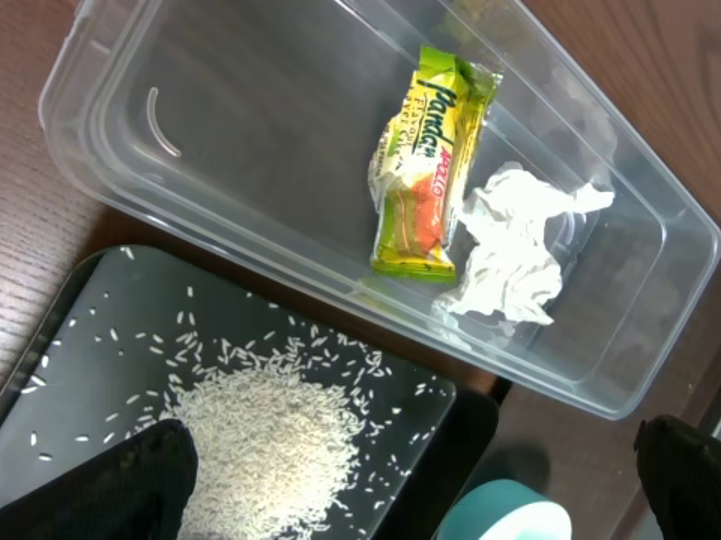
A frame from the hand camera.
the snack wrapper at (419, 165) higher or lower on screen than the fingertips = higher
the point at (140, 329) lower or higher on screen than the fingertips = higher
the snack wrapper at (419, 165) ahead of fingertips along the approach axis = 17.9 centimeters
